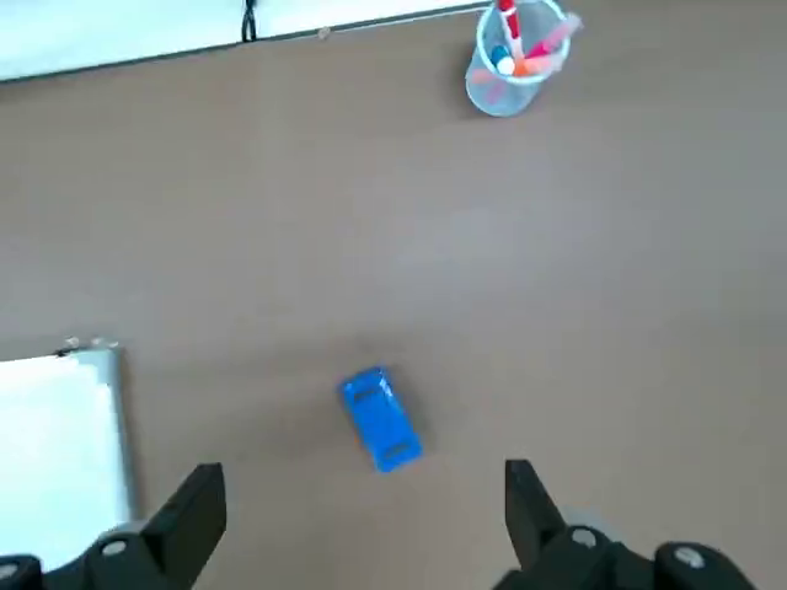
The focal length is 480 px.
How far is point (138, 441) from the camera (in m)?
0.566
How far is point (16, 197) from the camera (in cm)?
56.7
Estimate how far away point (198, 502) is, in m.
0.122
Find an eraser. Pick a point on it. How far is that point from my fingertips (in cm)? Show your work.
Where the fingertips would meet: at (369, 463), depth ≈ 15.6 cm
Eraser: at (379, 419), depth ≈ 52.6 cm
Ahead = object depth − fingertip depth = 52.6 − 15.6 = 37.0 cm
Right of the fingertips ≈ -0.9 cm
Down from the fingertips ≈ 8.1 cm
Distance = √(ahead² + right² + down²) = √(37.0² + (-0.9)² + 8.1²) = 37.9 cm
